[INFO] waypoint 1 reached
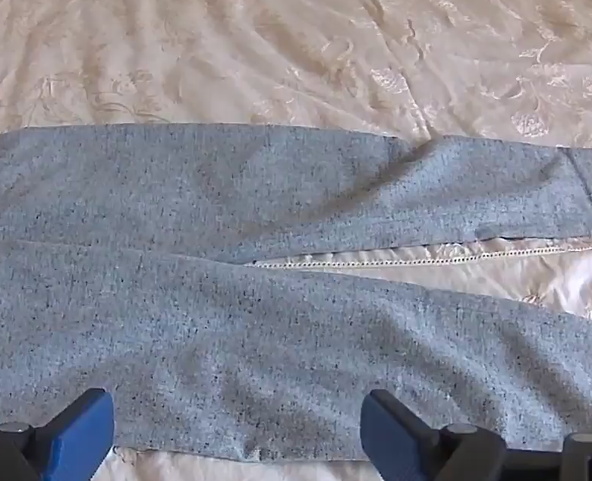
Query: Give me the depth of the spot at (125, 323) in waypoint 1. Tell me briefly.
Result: Maybe 45.0 centimeters.
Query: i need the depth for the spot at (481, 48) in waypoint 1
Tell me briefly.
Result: Somewhere near 79.8 centimeters.
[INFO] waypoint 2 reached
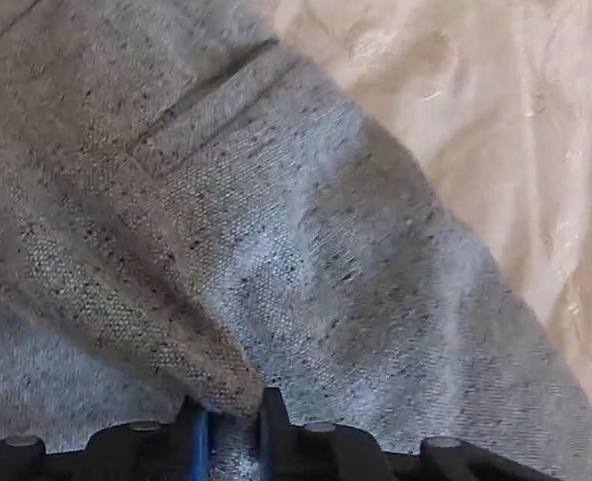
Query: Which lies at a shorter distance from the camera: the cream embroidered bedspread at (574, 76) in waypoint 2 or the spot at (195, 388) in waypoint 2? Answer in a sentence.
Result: It's the spot at (195, 388) in waypoint 2.
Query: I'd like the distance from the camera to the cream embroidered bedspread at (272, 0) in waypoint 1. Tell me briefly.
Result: About 87.6 centimeters from the camera.
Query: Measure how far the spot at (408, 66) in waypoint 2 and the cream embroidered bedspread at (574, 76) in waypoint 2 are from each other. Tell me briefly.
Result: Just about 12.6 centimeters.
